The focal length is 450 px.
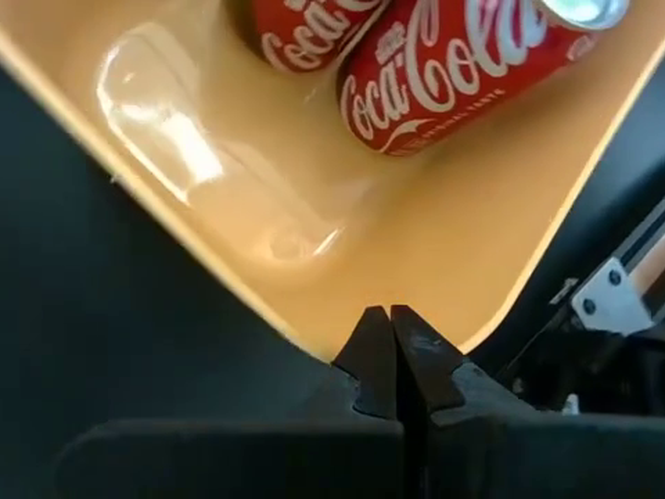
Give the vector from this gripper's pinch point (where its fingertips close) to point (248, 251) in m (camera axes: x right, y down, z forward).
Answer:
(-0.050, -0.018, 0.102)

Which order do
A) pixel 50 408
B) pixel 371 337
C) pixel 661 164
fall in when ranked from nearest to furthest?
pixel 371 337, pixel 50 408, pixel 661 164

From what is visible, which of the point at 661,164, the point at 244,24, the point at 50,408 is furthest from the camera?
the point at 661,164

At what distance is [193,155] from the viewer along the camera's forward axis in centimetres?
20.5

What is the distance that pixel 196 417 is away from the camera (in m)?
0.196

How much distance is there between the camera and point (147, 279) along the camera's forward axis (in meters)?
0.198

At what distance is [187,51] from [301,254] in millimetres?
106

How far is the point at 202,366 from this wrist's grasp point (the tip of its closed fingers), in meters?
0.119

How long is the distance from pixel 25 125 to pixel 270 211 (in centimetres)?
10.8

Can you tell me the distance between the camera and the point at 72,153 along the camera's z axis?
0.193 metres

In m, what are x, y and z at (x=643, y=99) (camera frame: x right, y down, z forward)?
(0.226, -0.109, 0.322)

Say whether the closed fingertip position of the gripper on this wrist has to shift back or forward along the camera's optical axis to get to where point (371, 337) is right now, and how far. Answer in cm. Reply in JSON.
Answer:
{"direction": "back", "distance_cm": 2.2}

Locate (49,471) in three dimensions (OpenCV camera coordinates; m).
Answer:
(-0.023, 0.018, 0.036)

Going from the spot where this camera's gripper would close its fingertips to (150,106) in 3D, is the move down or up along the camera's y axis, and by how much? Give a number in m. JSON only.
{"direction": "up", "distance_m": 0.082}

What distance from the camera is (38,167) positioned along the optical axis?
0.188 metres

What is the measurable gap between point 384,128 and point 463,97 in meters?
0.046

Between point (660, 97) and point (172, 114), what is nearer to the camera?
point (172, 114)

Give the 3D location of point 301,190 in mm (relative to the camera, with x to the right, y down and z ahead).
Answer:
(-15, -29, 221)

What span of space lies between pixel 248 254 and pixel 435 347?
0.143 m

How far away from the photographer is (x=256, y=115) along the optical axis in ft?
0.706

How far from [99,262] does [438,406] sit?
0.577ft

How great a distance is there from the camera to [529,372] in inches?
9.54

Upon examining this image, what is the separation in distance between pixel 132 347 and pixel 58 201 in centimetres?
6.9

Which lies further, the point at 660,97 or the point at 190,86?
the point at 660,97

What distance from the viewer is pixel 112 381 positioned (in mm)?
187

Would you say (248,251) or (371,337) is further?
(248,251)

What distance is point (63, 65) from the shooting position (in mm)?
179
